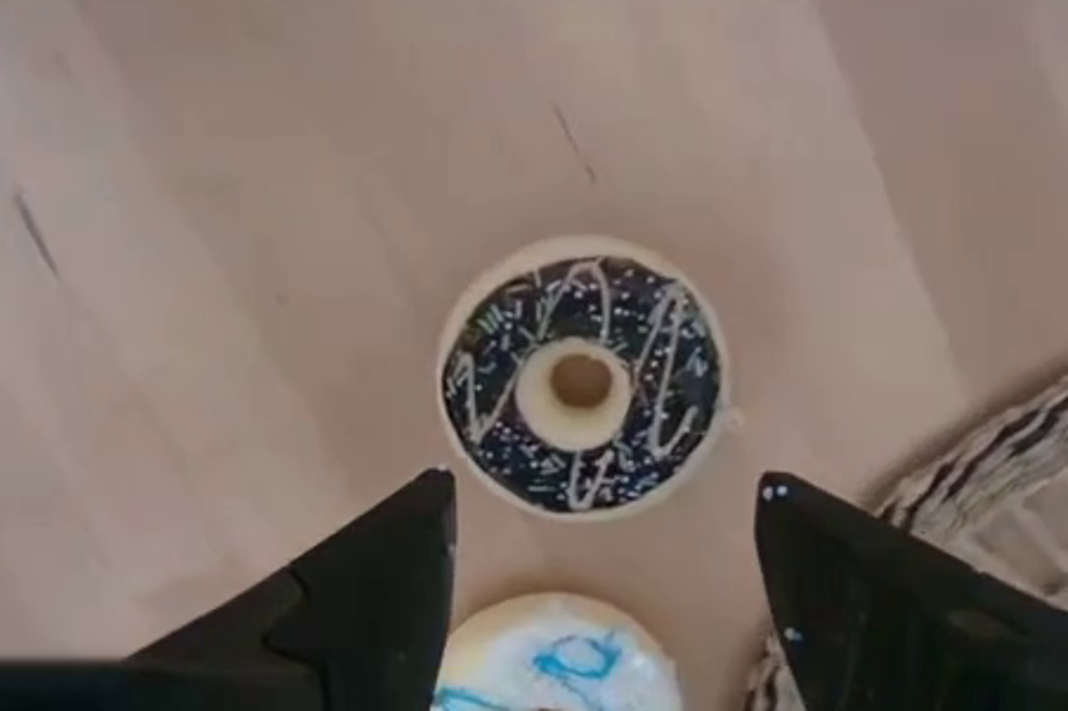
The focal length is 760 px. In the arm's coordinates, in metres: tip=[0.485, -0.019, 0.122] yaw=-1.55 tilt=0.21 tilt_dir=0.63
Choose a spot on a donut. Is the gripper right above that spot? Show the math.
Donut: pixel (584, 386)
Where the gripper would land: (628, 387)
Error right in the image ≈ -0.012 m
Error up in the image ≈ -0.001 m
Image right, in the arm's axes = (cos(yaw), sin(yaw)) = (cos(-1.55), sin(-1.55)) = (0.021, -1.000)
Image up, in the arm's axes = (-sin(yaw), cos(yaw)) = (1.000, 0.021)
Move = error right × image right + error up × image up = -0.012 × (0.021, -1.000) + (-0.001) × (1.000, 0.021) = (-0.001, 0.012) m
Goal = tip + move = (0.485, -0.019) + (-0.001, 0.012) = (0.484, -0.007) m
Length of the move = √((-0.001)² + 0.012²) = 0.012 m
Lined up (within 0.02 m)? 0.012 < 0.02, so yes
